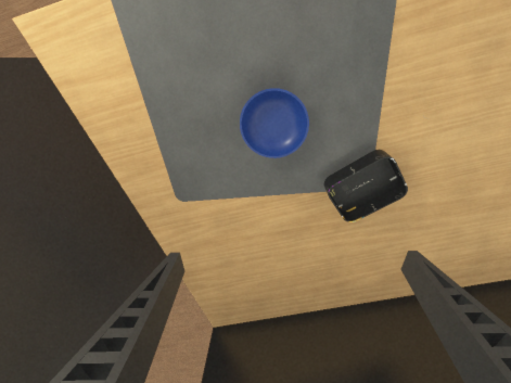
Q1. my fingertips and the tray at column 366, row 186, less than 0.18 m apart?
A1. no

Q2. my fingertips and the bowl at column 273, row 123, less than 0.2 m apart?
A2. no

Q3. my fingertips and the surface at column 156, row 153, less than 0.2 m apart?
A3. no

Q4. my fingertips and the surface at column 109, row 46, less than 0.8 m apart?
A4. yes

